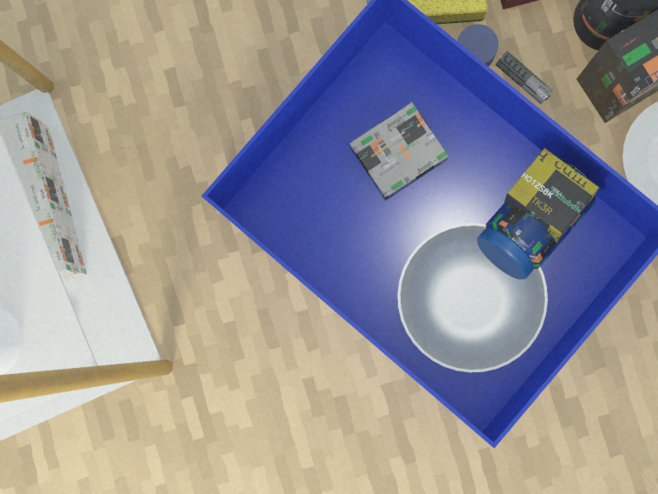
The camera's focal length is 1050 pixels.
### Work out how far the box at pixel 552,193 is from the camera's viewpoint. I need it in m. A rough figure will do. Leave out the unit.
1.1

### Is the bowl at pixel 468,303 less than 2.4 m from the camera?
Yes.

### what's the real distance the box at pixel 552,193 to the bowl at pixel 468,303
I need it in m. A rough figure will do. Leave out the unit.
0.2

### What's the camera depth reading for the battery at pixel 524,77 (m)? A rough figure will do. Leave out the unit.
1.2

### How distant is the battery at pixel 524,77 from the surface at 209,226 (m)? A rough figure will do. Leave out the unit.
0.4

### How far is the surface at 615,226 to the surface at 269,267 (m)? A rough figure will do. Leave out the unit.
0.4

